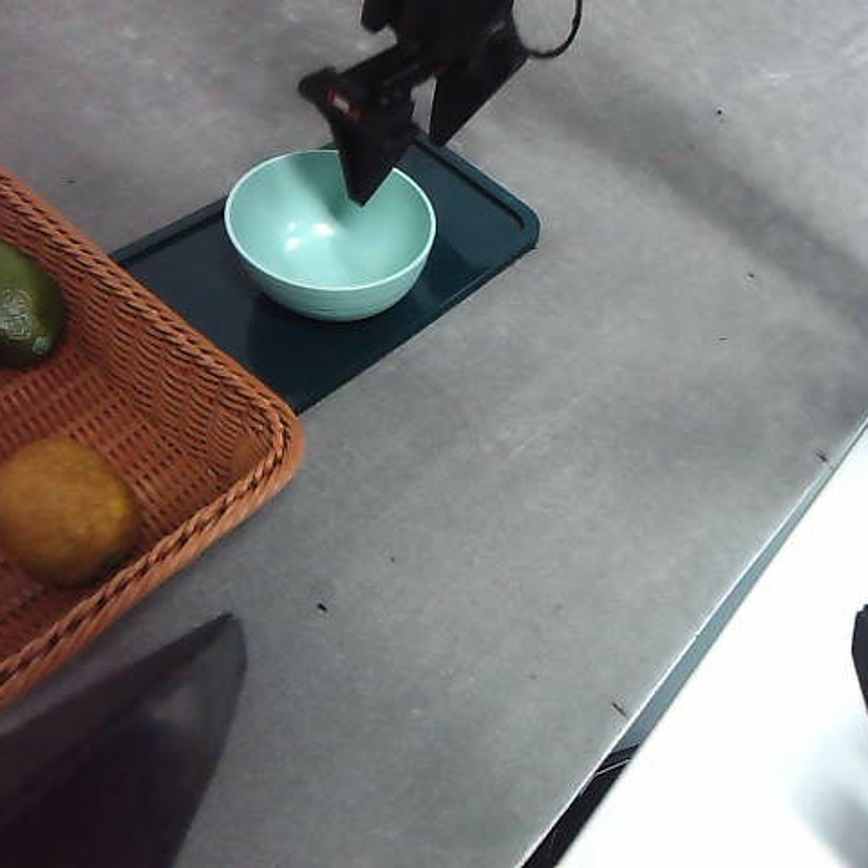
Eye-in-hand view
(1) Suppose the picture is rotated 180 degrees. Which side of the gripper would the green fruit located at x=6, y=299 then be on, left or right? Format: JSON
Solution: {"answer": "right"}
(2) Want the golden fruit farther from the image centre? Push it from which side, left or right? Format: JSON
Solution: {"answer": "right"}
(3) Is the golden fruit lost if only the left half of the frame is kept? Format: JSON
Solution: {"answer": "no"}
